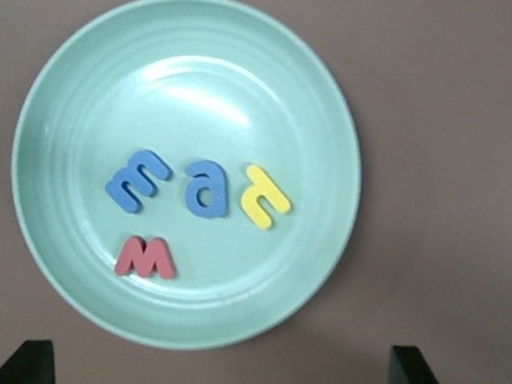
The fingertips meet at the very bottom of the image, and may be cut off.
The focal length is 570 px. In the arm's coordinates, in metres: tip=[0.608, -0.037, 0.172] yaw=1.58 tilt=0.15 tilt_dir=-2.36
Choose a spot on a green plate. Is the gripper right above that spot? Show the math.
Green plate: at (210, 78)
Going straight down, the gripper lands at: (271, 270)
Offset right in the picture: about -0.035 m
Offset up in the picture: about 0.113 m
Picture right, in the arm's axes = (cos(yaw), sin(yaw)) = (cos(1.58), sin(1.58)) = (-0.009, 1.000)
Picture up, in the arm's axes = (-sin(yaw), cos(yaw)) = (-1.000, -0.009)
Move = offset right * picture right + offset up * picture up = -0.035 * (-0.009, 1.000) + 0.113 * (-1.000, -0.009) = (-0.113, -0.036) m
New position = tip + move = (0.608, -0.037) + (-0.113, -0.036) = (0.495, -0.073) m
Distance to move = sqrt((-0.113)^2 + (-0.036)^2) = 0.119 m
Lined up (within 0.02 m)? 0.119 >= 0.02, so no
